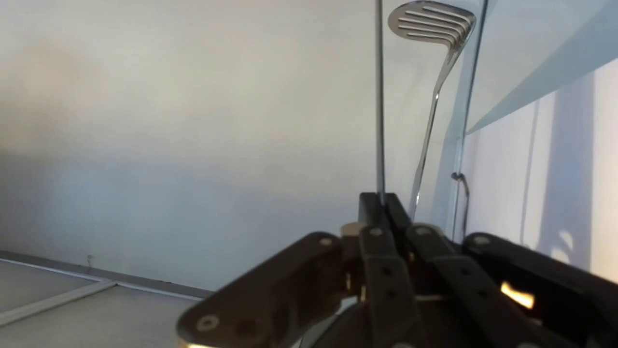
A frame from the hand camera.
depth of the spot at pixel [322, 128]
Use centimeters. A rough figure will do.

49 cm

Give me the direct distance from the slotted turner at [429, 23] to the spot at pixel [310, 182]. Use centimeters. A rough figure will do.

24 cm

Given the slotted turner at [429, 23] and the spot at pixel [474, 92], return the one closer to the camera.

the slotted turner at [429, 23]

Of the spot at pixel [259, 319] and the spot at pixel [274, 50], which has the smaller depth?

the spot at pixel [259, 319]

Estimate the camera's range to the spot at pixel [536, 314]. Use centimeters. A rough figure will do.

10 cm

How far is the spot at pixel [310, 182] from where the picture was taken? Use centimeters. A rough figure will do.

49 cm

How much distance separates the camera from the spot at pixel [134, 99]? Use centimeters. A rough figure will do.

53 cm

